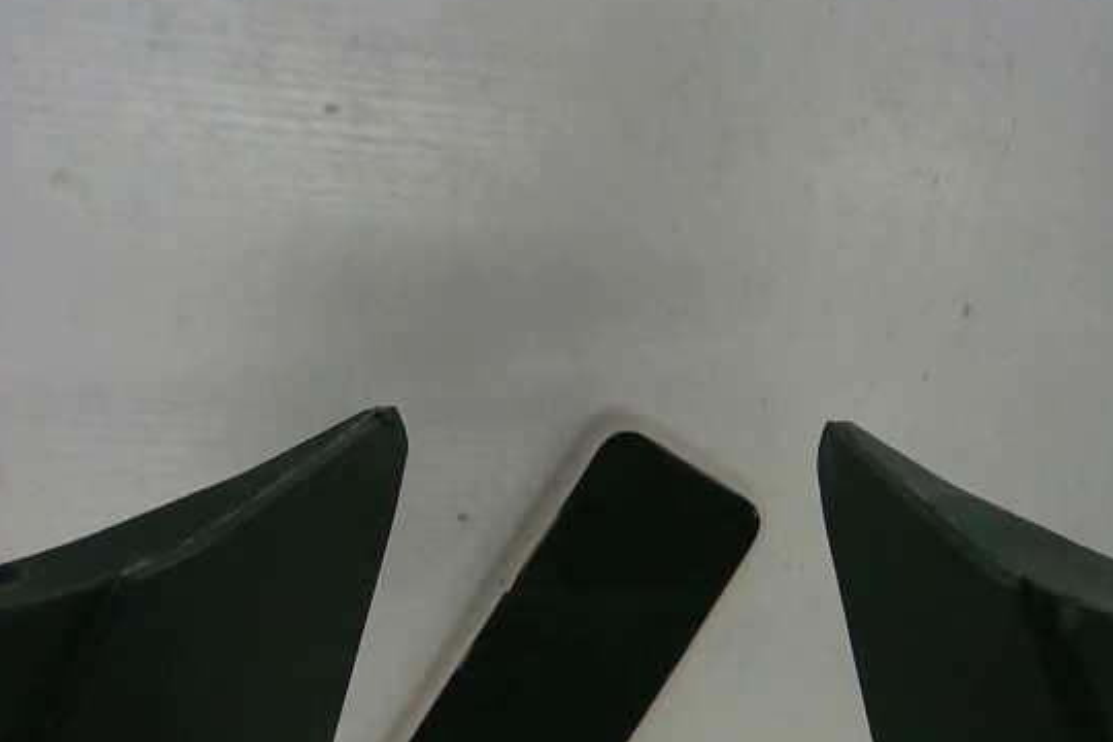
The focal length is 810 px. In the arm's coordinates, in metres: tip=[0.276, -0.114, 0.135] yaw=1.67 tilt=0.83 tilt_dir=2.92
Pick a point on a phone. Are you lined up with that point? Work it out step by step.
Phone: pixel (578, 650)
Spot straight below the gripper: (502, 354)
Error right in the picture ≈ 0.027 m
Error up in the picture ≈ -0.107 m
Picture right, in the arm's axes = (cos(yaw), sin(yaw)) = (cos(1.67), sin(1.67)) = (-0.099, 0.995)
Picture up, in the arm's axes = (-sin(yaw), cos(yaw)) = (-0.995, -0.099)
Move = error right × picture right + error up × picture up = 0.027 × (-0.099, 0.995) + (-0.107) × (-0.995, -0.099) = (0.104, 0.037) m
New position = tip + move = (0.276, -0.114) + (0.104, 0.037) = (0.380, -0.077) m
Distance to move = √(0.104² + 0.037²) = 0.110 m
Lined up (within 0.02 m)? 0.110 ≥ 0.02, so no
